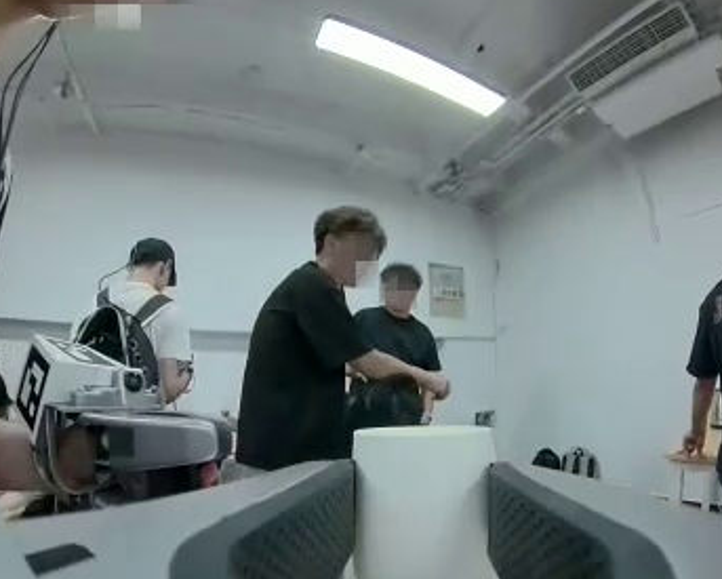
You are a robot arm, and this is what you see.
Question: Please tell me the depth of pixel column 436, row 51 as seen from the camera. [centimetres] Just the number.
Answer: 215

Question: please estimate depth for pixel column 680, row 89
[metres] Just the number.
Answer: 1.34

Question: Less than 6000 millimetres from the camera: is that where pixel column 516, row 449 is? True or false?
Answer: True

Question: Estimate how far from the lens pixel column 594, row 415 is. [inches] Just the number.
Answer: 87

